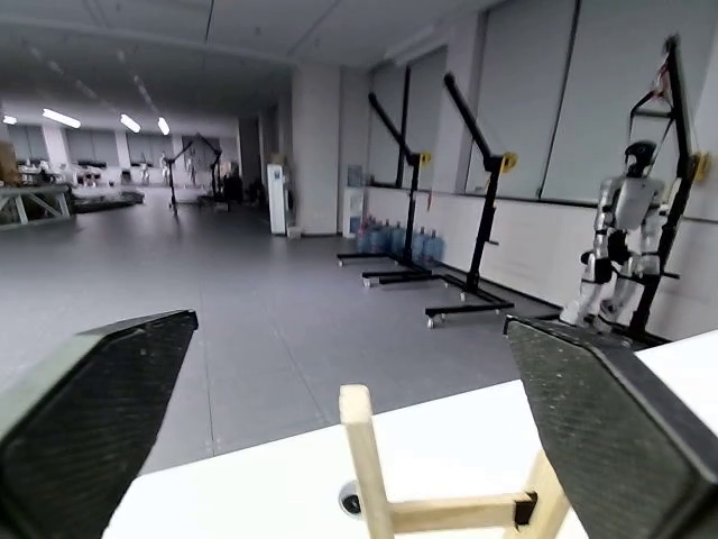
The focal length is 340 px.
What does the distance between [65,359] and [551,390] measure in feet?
0.313

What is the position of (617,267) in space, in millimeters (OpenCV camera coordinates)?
(1435, -147, 1894)

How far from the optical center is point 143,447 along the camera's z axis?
7.3 centimetres

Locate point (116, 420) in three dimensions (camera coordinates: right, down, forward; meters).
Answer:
(-0.046, 0.024, 0.065)

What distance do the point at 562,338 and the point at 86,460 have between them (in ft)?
0.303

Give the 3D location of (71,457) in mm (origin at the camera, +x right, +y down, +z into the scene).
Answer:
(-45, 26, 54)

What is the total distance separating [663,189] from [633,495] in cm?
236.1

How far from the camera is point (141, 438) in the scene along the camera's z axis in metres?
0.073

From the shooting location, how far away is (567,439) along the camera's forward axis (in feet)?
0.234

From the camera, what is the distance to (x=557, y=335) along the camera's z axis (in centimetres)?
7.5

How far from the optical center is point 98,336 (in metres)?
0.064

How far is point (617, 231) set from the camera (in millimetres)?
1782

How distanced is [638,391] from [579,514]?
30 mm

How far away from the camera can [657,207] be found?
180.2cm

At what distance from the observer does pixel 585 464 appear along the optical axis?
66 mm

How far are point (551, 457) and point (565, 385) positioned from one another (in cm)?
1.9

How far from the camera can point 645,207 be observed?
1.745m
